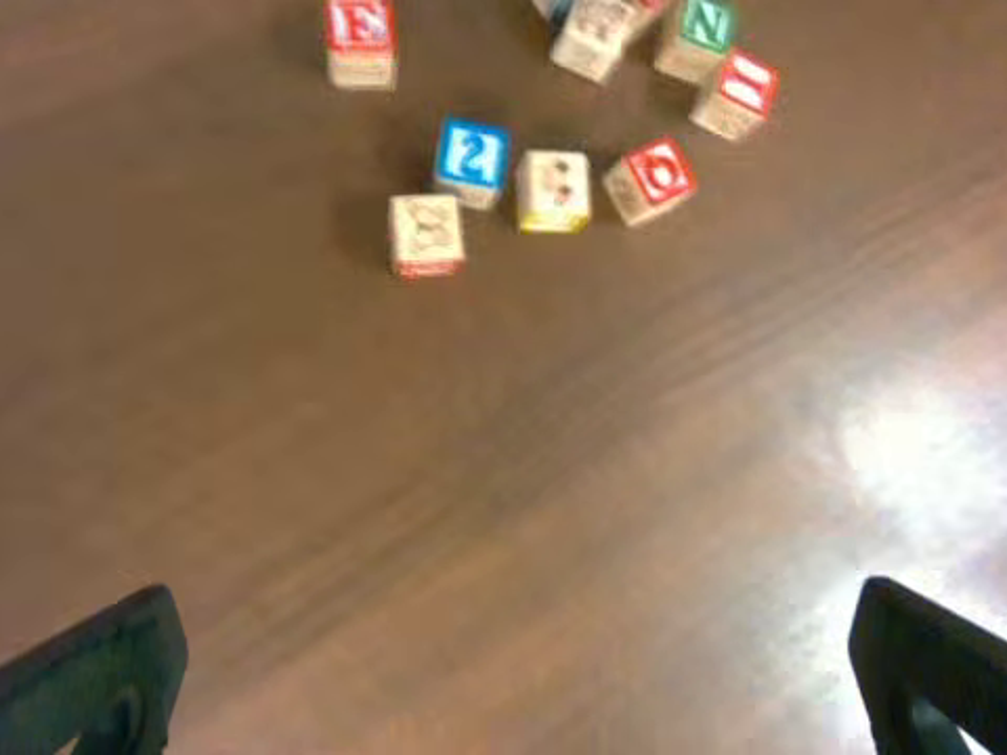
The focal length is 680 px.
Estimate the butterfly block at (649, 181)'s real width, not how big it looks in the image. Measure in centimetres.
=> 4.1 cm
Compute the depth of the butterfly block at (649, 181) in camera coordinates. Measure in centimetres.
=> 34.2 cm
